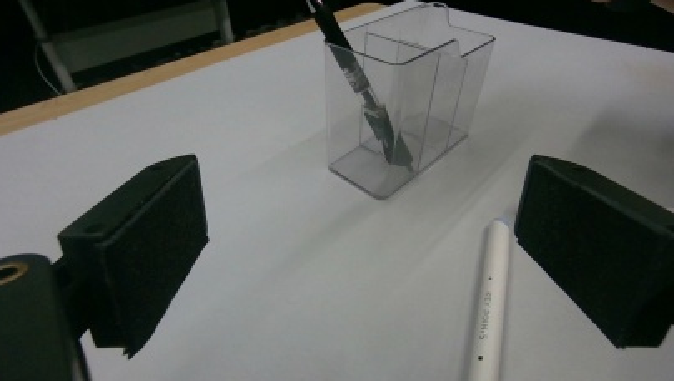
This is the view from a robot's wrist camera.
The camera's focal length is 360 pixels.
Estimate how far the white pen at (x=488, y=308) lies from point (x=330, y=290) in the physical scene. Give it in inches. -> Best guess: 3.3 inches.
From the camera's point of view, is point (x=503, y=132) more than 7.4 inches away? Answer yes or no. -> Yes.
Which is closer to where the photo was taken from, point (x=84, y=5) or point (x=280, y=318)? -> Looks like point (x=280, y=318).
